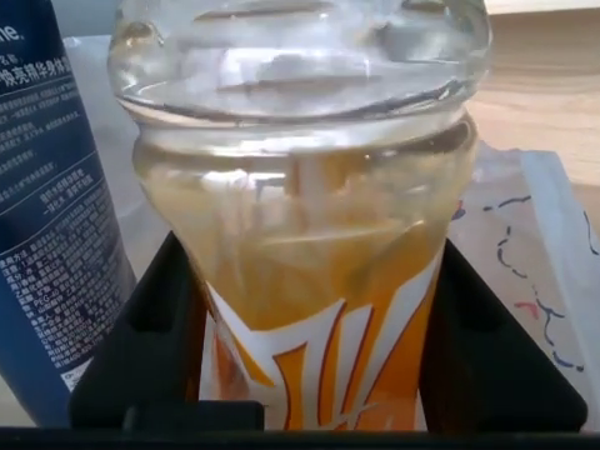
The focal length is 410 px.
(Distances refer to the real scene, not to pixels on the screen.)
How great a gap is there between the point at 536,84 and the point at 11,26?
425mm

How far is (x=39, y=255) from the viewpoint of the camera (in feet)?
0.407

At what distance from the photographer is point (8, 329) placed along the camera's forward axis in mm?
124

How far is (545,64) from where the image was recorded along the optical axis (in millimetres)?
390

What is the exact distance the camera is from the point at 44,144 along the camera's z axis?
5.18 inches

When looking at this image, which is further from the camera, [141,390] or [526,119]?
[526,119]

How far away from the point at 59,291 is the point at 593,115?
0.453 meters

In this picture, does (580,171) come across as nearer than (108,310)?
No

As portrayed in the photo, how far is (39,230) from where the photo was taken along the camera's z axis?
0.125 m

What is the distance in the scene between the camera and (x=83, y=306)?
0.141m

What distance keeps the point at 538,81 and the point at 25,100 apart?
426mm

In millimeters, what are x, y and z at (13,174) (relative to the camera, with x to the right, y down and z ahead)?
(-87, -15, 117)

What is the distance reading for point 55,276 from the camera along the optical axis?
0.427 ft

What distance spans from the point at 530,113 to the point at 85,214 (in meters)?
0.418

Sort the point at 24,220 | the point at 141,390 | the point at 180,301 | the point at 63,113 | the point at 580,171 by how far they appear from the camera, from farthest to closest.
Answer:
the point at 580,171 → the point at 63,113 → the point at 24,220 → the point at 180,301 → the point at 141,390

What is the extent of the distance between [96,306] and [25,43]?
3.69 inches

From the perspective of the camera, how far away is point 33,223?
4.83 inches

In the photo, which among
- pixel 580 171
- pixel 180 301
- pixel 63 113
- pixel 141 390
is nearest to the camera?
pixel 141 390

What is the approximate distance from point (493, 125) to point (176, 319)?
0.433m

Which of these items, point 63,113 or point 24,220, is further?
point 63,113

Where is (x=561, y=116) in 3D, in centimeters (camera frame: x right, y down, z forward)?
(24.8, -10.3, 40.4)

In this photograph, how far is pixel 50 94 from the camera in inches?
5.41

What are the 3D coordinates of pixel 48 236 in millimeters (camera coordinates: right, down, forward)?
(-82, 4, 128)
